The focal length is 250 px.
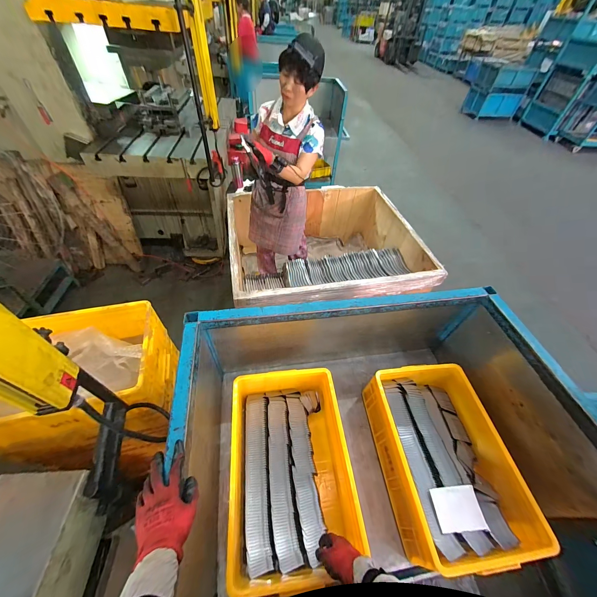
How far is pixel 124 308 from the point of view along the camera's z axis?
0.894 metres

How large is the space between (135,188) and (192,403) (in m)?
2.237

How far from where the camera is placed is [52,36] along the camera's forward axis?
149.2 centimetres

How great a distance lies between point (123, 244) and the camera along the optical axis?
2381 millimetres

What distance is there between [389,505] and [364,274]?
1434 mm

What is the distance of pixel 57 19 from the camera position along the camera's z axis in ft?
4.402

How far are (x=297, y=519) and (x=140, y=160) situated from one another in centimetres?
228.5

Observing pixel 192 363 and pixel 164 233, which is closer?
pixel 192 363

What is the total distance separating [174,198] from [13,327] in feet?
7.549

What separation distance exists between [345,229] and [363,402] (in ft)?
6.550

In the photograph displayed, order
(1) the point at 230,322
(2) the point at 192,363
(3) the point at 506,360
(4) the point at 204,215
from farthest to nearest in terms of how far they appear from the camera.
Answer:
(4) the point at 204,215
(3) the point at 506,360
(1) the point at 230,322
(2) the point at 192,363

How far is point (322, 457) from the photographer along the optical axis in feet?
2.910

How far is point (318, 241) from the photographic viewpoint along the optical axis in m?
2.639

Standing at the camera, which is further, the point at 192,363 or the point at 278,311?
the point at 278,311

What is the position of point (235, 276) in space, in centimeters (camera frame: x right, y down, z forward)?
(-37.0, -13.1, 150.0)

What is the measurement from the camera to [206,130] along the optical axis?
1557mm

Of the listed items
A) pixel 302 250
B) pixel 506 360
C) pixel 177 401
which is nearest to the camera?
pixel 177 401

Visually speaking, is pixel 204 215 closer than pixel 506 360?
No

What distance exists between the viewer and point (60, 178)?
200.5 cm

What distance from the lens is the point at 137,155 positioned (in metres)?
1.823

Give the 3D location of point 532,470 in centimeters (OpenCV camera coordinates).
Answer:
(71.2, 52.2, 77.5)

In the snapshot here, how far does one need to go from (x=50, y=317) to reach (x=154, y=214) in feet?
6.107

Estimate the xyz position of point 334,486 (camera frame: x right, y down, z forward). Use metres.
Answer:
(0.117, 0.614, 0.834)
